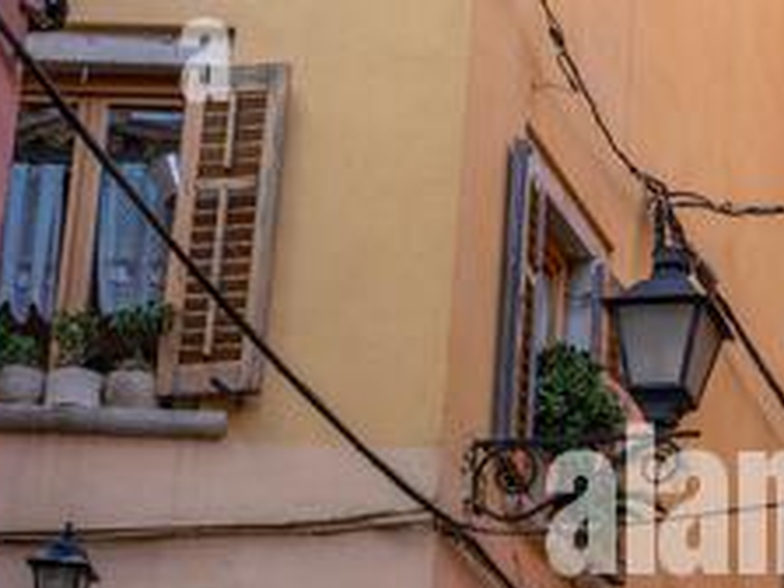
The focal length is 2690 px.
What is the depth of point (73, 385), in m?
10.461
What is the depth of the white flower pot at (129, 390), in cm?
1046.1
